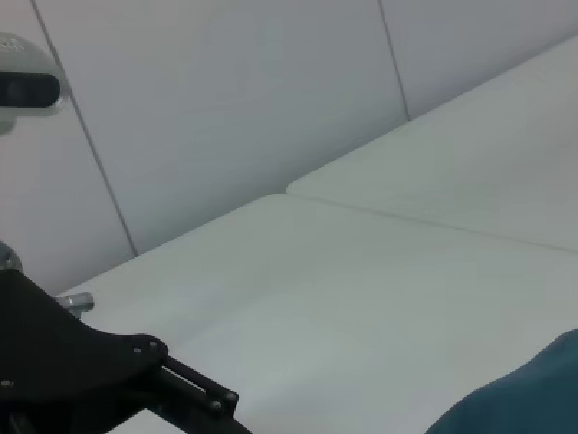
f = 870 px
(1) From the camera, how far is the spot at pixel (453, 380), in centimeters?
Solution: Roughly 51.5 cm.
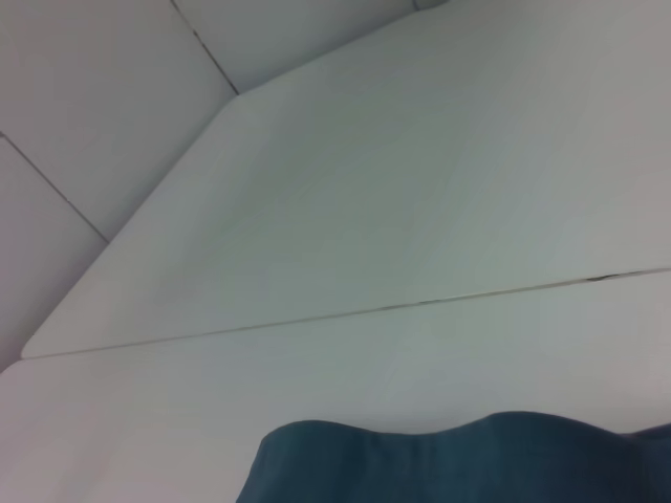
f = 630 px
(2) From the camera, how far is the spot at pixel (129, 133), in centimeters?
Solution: Roughly 97.4 cm.
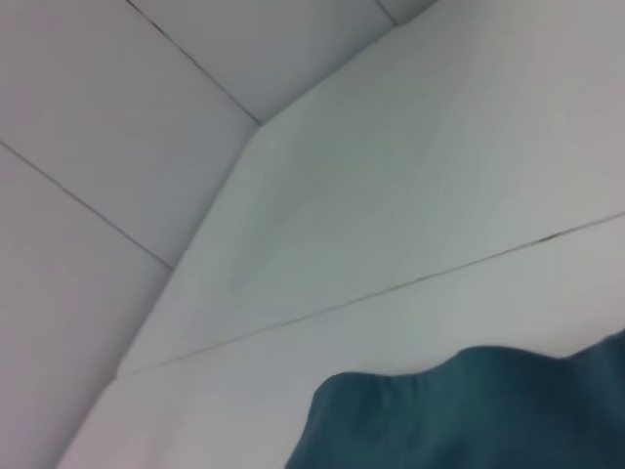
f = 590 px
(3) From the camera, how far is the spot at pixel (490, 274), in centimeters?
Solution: Roughly 42.7 cm.
